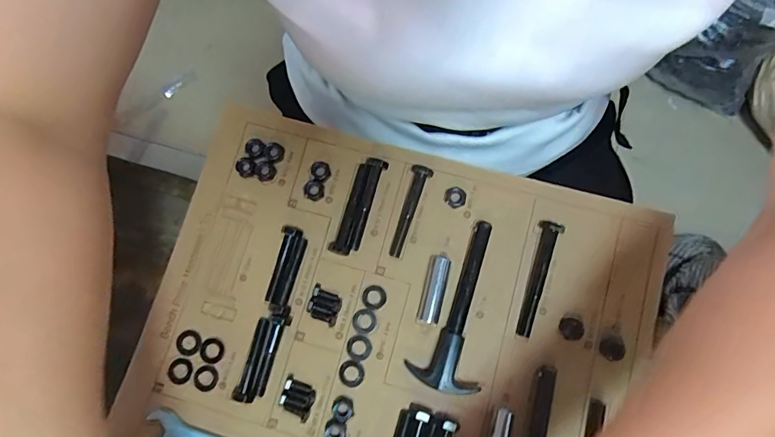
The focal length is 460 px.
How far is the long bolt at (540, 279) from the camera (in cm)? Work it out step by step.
Opposite edges: (553, 222), (516, 334)
Real size ~ 9.1 cm
Size in pixels = sqrt((553 - 516)**2 + (334 - 222)**2) = 118 px
Depth = focal length * real size / size in pixels = 460 * 9.1 / 118 = 35.5 cm
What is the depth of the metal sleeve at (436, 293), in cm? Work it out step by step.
Opposite edges: (443, 253), (427, 324)
Real size ~ 5.7 cm
Size in pixels = sqrt((443 - 427)**2 + (324 - 253)**2) = 73 px
Depth = focal length * real size / size in pixels = 460 * 5.7 / 73 = 35.9 cm
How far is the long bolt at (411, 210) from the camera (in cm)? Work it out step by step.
Opposite edges: (423, 166), (398, 257)
Real size ~ 7.6 cm
Size in pixels = sqrt((423 - 398)**2 + (257 - 166)**2) = 94 px
Depth = focal length * real size / size in pixels = 460 * 7.6 / 94 = 37.2 cm
